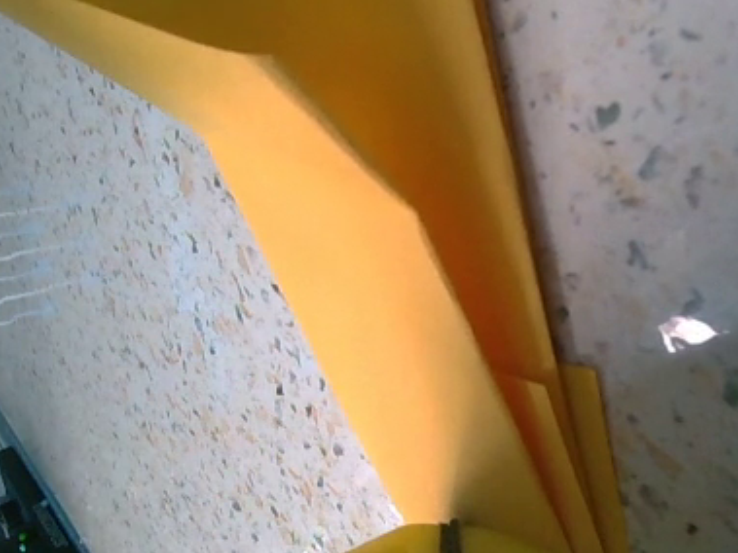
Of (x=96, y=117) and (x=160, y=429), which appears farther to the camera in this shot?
(x=160, y=429)

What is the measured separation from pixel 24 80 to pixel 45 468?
25.4 cm

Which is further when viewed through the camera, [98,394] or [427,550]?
[98,394]

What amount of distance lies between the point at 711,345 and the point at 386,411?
48mm

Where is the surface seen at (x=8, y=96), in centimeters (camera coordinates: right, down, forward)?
(-10.1, -5.1, 22.6)

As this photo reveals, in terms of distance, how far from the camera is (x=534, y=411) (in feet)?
0.242

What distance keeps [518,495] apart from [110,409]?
0.183m

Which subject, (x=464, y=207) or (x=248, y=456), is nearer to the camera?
(x=464, y=207)

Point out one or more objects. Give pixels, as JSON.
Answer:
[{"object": "stacked folds", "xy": [306, 63]}]

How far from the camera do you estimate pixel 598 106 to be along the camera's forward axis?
0.196 ft

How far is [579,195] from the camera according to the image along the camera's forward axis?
0.064 meters

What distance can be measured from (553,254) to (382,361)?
3.2cm

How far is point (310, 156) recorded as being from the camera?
0.289 feet

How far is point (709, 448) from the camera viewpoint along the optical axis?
0.060m

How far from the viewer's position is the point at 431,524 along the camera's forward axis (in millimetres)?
90

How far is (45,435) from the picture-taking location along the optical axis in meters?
0.365

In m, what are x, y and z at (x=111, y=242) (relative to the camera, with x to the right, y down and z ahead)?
(-0.060, -0.008, 0.185)

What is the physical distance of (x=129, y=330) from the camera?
0.637ft
